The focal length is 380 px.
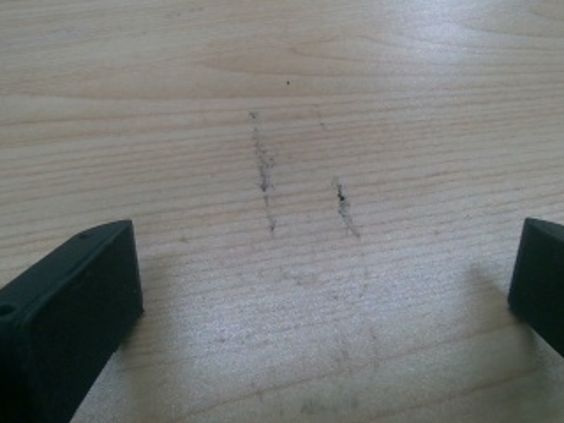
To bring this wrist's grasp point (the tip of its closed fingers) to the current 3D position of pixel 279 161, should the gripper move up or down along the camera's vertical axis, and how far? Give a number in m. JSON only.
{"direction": "up", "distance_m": 0.023}

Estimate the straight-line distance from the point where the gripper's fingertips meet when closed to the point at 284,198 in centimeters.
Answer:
1.5

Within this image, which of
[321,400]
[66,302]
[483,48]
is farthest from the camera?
[483,48]

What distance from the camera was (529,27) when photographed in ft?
0.463

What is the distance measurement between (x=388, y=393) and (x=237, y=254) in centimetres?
5.1

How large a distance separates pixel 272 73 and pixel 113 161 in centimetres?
6.0

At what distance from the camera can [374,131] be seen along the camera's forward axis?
0.122 m

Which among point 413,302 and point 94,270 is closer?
point 94,270

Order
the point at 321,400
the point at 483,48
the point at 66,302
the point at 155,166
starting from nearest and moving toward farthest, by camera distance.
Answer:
the point at 66,302 → the point at 321,400 → the point at 155,166 → the point at 483,48

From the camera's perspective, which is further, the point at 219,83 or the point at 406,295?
the point at 219,83

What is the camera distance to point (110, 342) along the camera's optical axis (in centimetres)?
7.5

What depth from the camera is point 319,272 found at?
0.335 ft

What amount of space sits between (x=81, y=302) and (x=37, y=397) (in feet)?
0.051

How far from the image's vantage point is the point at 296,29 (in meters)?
0.142

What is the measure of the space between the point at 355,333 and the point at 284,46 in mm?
101

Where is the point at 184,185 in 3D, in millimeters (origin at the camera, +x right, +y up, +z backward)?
(-29, 8, -114)

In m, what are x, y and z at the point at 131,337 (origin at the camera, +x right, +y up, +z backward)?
(-0.038, -0.031, -0.095)

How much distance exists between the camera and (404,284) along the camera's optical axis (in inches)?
3.95

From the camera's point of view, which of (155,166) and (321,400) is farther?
(155,166)

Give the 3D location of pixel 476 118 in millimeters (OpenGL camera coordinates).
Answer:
(63, 30, -123)

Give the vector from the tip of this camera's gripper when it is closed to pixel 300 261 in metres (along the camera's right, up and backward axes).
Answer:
(-0.005, -0.006, 0.010)

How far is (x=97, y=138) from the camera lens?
0.121 metres

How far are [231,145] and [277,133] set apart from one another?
1.5cm

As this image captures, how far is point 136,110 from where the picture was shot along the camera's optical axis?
0.126 metres

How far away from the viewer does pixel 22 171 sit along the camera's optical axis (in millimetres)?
116

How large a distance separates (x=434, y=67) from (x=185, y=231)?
101 mm

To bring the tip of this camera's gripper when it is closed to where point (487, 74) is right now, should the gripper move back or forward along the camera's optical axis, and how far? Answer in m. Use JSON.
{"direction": "forward", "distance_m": 0.018}
